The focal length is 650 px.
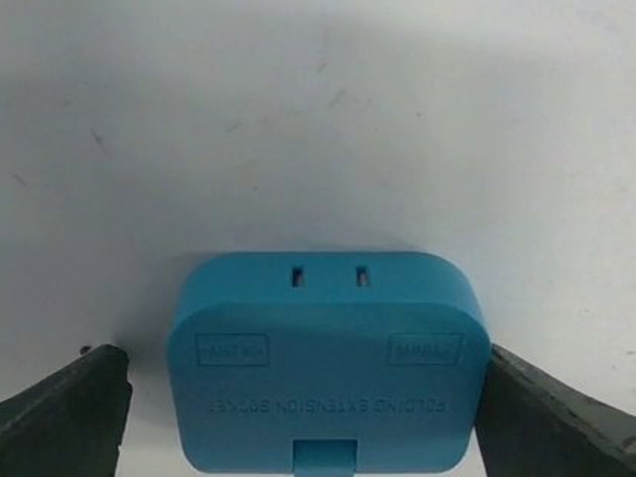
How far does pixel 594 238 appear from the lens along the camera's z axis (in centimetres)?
13.6

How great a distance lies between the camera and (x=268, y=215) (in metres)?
0.13

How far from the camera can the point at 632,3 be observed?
112 millimetres

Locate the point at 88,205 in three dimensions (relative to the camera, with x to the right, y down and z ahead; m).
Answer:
(-0.045, -0.006, 0.128)

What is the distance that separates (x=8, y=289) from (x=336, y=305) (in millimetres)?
72

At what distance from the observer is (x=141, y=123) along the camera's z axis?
0.392 ft

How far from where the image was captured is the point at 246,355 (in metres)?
0.12

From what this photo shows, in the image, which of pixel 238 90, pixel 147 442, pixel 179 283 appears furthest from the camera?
pixel 147 442

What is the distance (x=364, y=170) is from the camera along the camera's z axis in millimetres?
125

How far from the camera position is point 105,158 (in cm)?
12.3

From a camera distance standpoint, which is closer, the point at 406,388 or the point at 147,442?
the point at 406,388

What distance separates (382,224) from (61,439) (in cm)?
7.1

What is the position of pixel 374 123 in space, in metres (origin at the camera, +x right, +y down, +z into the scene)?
(0.010, -0.021, 0.121)

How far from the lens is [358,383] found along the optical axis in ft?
0.43

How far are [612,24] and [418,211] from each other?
46 millimetres

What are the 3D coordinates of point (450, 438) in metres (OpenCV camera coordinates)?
(0.028, 0.043, 0.138)

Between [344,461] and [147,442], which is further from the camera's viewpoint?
[147,442]

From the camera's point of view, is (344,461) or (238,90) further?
(344,461)

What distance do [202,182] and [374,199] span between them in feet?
0.11

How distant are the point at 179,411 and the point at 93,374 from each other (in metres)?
0.02

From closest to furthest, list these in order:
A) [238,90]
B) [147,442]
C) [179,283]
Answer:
[238,90] < [179,283] < [147,442]

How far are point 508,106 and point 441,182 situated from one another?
0.02 metres

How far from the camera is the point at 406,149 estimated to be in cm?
12.3
